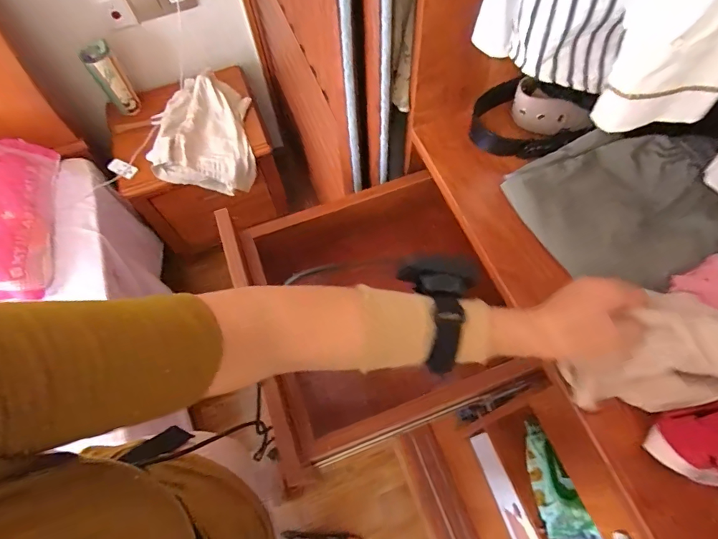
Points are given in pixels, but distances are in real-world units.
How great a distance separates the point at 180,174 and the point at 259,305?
34.36 inches

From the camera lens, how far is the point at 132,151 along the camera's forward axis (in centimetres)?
106.7

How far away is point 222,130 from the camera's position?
1.052 meters

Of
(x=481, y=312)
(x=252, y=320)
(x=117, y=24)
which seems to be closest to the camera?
(x=252, y=320)

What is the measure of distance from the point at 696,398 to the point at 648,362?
0.189ft

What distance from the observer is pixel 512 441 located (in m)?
0.874

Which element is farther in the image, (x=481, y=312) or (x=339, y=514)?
(x=339, y=514)

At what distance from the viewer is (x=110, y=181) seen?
1.010 meters

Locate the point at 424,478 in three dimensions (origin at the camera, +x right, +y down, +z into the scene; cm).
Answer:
(17.6, 56.0, 113.0)

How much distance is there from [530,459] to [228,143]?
961mm

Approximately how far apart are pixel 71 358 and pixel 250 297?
11.1cm

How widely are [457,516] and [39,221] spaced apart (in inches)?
46.92

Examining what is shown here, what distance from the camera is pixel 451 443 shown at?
1.124 meters

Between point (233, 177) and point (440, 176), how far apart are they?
673 millimetres

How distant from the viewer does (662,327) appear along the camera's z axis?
1.133ft

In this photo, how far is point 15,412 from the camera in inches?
8.73

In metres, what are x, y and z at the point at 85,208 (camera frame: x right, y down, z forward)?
(-0.619, -0.139, 0.955)

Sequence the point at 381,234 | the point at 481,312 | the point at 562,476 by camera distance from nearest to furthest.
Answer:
1. the point at 481,312
2. the point at 381,234
3. the point at 562,476

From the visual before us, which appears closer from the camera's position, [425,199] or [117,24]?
[425,199]

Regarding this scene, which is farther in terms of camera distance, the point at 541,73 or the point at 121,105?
the point at 121,105

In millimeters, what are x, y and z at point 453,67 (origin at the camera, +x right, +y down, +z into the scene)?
(108, -230, 479)

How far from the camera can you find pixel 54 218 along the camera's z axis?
2.999 feet

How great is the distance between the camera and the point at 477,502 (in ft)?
3.430
